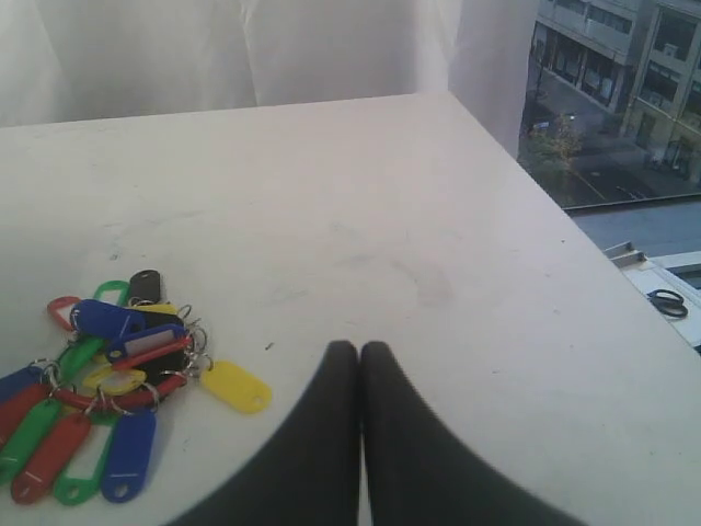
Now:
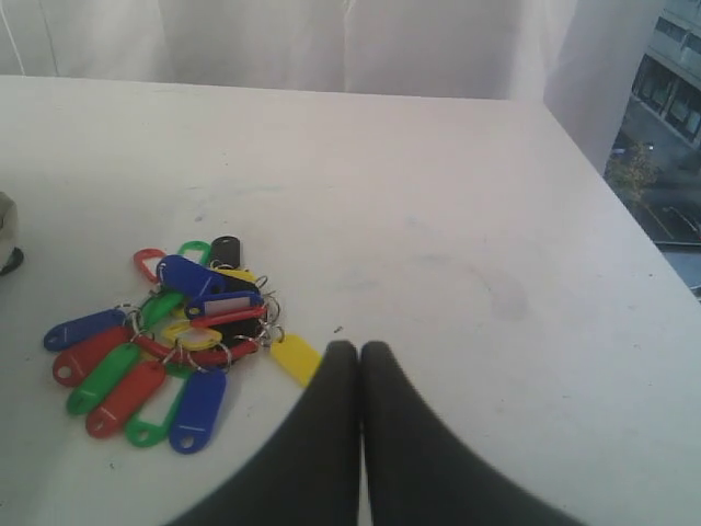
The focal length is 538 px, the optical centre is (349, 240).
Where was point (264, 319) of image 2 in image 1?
[190, 349]
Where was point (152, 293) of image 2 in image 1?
[70, 342]
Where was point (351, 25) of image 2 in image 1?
[252, 39]
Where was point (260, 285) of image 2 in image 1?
[183, 315]
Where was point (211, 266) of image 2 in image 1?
[130, 305]
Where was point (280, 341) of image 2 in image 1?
[210, 369]
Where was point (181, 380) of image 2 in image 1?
[108, 428]
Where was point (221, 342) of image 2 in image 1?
[145, 381]
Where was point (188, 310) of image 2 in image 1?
[110, 354]
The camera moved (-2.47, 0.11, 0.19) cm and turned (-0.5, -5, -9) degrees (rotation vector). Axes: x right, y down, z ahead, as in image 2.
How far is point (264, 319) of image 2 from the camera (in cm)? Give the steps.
Match in image 1: (190, 349)
Lens distortion: small
With the camera's turn undone = (190, 349) rotated by (0.5, 5, 9) degrees = (226, 320)
Shift in x = 226 - 264 = -38 px
Pixels from centre = 226 - 349 = -123 px
Depth = (focal length · move right - pixels from centre · move ahead) / shift = (538 · (-2.47) - (-123) · 0.19) / (-38) = (-1328.86 - (-23.37)) / (-38) = -1305.49 / (-38) = 34.4 cm
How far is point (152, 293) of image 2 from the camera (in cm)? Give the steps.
Match in image 1: (70, 342)
Lens distortion: small
With the camera's turn undone = (70, 342) rotated by (0.5, 5, 9) degrees = (116, 294)
Shift in x = 116 - 152 = -36 px
Pixels from centre = 116 - 349 = -233 px
Depth = (focal length · move right - pixels from centre · move ahead) / shift = (538 · (-2.47) - (-233) · 0.19) / (-36) = (-1328.86 - (-44.27)) / (-36) = -1284.59 / (-36) = 35.7 cm
